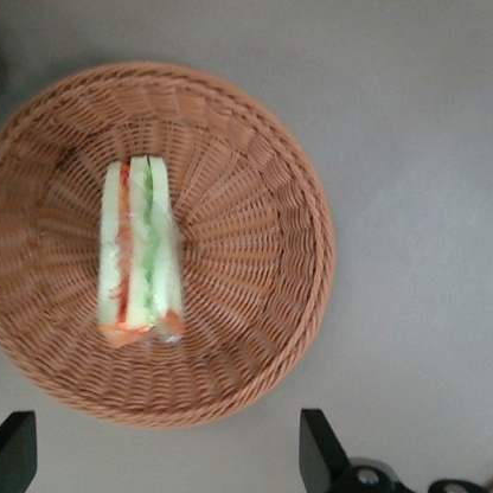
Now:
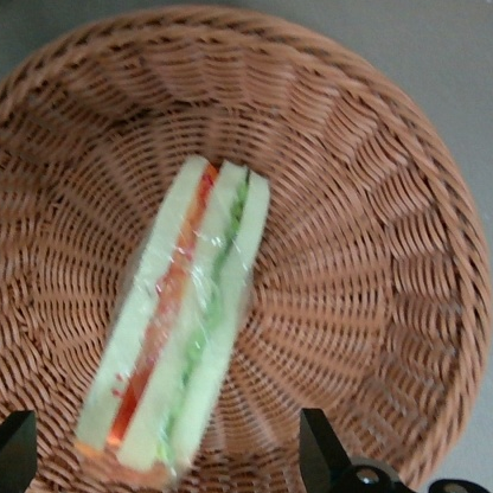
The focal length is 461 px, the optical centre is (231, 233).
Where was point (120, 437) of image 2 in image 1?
[124, 317]
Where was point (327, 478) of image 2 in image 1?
on the gripper
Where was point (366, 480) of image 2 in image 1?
on the gripper
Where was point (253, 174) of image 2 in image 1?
[150, 158]
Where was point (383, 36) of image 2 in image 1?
[193, 42]
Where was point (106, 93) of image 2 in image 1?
[41, 148]
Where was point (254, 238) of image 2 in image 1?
[164, 194]
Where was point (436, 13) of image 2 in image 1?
[217, 16]
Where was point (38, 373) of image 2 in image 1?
[77, 346]
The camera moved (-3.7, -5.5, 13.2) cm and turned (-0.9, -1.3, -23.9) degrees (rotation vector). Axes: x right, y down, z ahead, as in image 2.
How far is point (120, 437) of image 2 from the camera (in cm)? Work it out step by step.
Same point in image 1: (124, 317)
Lens distortion: small
Corrected for the turn = (124, 317) rotated by (0.9, 1.3, 23.9) degrees = (112, 261)
Shift in y = 261 - 437 = -176 px
Pixels from centre = 261 - 233 = 28 px
Depth = (focal length * move down - pixels from centre * move ahead) / shift = (461 * (-5.5) - 28 * 13.2) / (-176) = (-2535.5 - 369.6) / (-176) = -2905.1 / (-176) = 16.5 cm
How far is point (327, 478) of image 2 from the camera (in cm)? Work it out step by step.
Same point in image 1: it moves with the camera, so can't triangulate
Estimated depth ~ 11.3 cm
